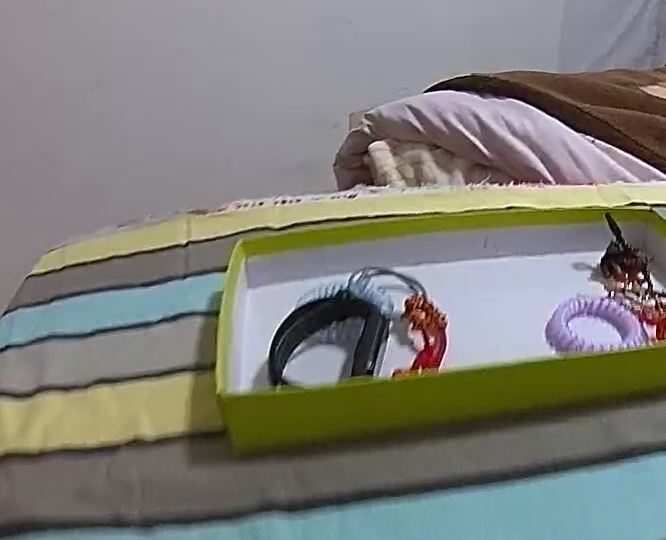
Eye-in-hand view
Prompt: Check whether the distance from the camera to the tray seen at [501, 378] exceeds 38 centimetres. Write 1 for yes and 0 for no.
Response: 0

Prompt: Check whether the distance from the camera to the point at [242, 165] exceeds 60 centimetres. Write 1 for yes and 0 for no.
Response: 1

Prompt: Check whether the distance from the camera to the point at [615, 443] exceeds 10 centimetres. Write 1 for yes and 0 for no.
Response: 1

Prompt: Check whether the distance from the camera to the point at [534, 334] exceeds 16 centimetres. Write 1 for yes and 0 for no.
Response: 1

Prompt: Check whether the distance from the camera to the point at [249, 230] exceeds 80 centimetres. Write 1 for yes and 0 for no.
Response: 0

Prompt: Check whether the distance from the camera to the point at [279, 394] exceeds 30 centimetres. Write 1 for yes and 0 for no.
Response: 0

